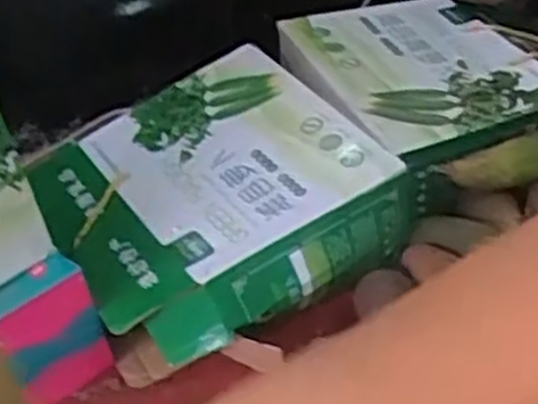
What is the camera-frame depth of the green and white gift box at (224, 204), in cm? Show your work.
Opposite edges: (104, 326), (401, 159)
Actual span across the line of sight ~ 39.9 cm
Apparent span = sqrt((401 - 104)**2 + (326 - 159)**2) = 341 px
Focal length ~ 880 px
Distance = focal length * actual span / apparent span = 880 * 39.9 / 341 = 103.0 cm
